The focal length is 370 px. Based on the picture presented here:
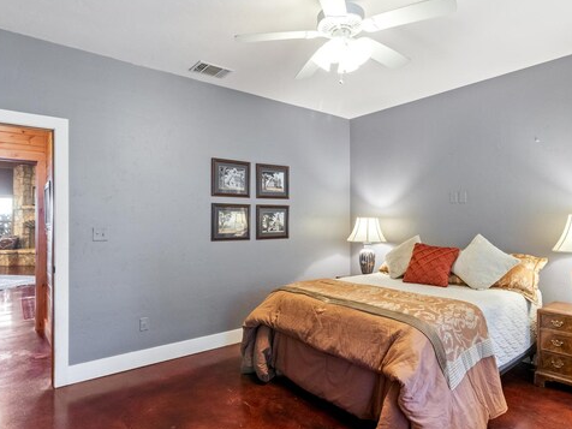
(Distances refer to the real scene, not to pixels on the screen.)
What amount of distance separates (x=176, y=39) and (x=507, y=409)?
3553 millimetres

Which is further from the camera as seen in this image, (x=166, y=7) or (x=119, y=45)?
(x=119, y=45)

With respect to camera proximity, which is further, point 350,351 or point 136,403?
point 136,403

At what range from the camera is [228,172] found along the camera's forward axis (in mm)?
3883

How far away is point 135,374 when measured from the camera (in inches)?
124

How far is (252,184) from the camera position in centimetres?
406

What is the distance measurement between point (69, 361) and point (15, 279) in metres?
6.82

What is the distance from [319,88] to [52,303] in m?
3.13

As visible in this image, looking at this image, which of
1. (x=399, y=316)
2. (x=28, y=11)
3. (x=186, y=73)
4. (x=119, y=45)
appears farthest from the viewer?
(x=186, y=73)

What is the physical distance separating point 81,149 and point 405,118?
11.1 ft

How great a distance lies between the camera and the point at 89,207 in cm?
308

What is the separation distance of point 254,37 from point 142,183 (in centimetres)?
174

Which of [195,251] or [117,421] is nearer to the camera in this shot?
[117,421]

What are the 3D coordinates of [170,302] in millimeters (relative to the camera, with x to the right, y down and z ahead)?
(-1090, 831, 3484)

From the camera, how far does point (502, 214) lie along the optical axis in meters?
3.51

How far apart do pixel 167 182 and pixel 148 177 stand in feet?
0.59

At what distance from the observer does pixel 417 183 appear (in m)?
4.24

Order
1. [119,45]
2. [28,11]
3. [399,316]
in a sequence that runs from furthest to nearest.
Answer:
[119,45] → [28,11] → [399,316]

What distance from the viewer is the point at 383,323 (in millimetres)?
2133

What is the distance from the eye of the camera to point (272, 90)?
13.0ft

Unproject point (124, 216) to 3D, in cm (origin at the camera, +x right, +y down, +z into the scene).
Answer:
(-140, 3, 325)

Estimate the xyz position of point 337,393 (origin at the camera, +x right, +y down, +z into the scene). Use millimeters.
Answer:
(336, 1174, 2370)

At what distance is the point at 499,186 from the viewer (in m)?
3.54
